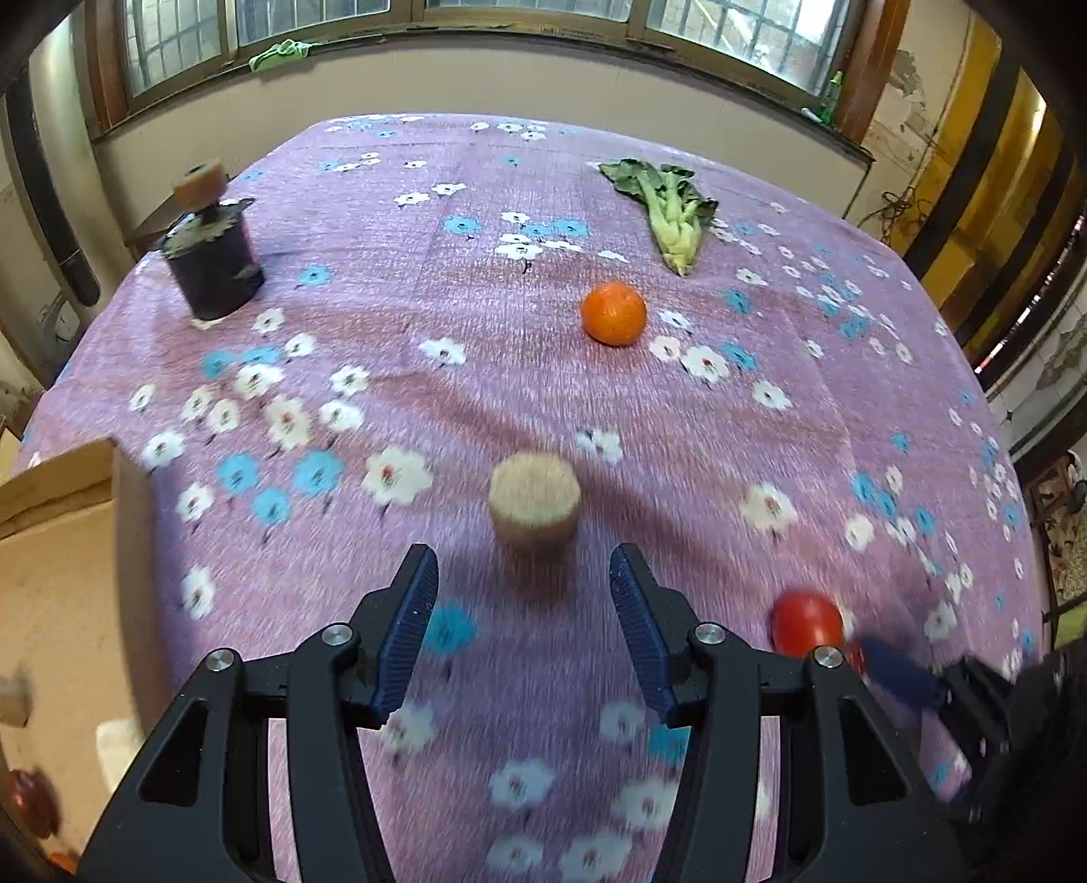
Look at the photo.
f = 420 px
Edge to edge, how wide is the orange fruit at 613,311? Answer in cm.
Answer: 3.3 cm.
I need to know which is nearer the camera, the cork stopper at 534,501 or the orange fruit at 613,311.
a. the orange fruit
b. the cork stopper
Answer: b. the cork stopper
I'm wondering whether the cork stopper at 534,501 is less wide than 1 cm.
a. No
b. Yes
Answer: a. No
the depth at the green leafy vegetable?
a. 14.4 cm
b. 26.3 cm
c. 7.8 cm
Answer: b. 26.3 cm
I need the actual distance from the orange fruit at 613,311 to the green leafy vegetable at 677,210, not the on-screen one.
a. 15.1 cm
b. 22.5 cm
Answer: a. 15.1 cm
